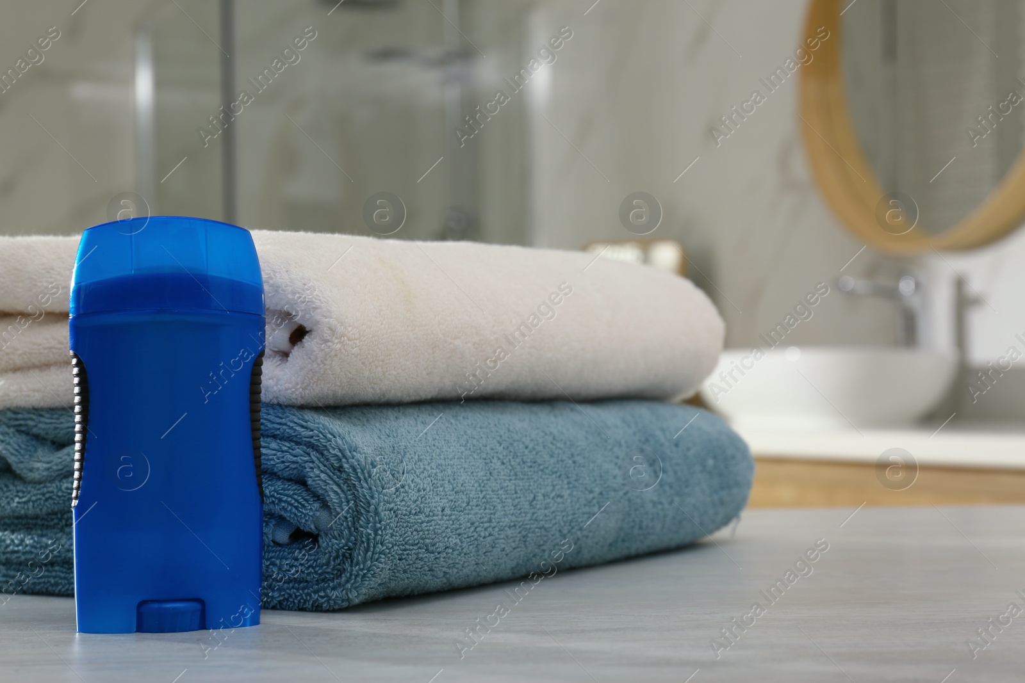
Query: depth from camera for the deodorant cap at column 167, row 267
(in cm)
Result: Roughly 49 centimetres
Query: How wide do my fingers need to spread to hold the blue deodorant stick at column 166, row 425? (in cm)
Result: Roughly 6 centimetres
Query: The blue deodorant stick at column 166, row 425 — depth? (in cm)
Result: Roughly 49 centimetres
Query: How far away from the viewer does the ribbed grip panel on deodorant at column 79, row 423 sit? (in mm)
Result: Roughly 500 millimetres
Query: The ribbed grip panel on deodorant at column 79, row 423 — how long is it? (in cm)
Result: Roughly 5 centimetres
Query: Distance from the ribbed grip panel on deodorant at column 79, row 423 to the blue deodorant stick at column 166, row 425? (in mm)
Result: Roughly 30 millimetres
